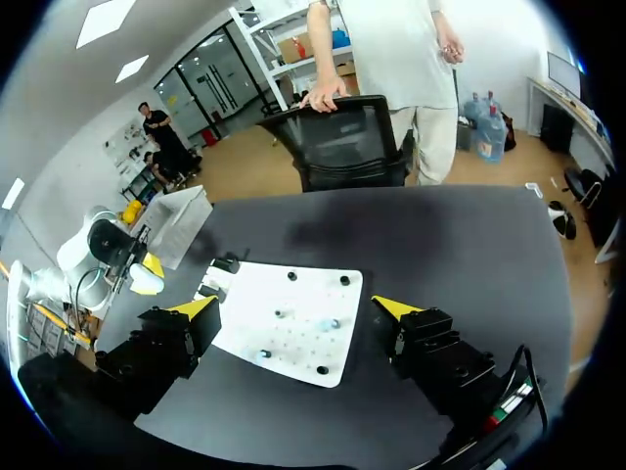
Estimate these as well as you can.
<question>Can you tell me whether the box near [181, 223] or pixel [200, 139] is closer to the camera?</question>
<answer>the box near [181, 223]</answer>
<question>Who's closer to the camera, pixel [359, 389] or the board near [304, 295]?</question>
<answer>pixel [359, 389]</answer>
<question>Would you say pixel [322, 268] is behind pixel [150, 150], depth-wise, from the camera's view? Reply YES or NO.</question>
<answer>NO</answer>
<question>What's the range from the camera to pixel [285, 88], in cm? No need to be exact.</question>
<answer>204 centimeters</answer>
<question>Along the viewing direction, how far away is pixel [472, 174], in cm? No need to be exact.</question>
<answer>113 centimeters</answer>
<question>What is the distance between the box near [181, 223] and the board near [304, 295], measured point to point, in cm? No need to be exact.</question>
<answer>37 centimeters</answer>
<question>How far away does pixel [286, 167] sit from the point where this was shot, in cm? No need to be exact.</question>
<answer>216 centimeters</answer>
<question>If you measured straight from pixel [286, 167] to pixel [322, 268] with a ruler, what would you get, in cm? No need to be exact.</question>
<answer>200 centimeters</answer>
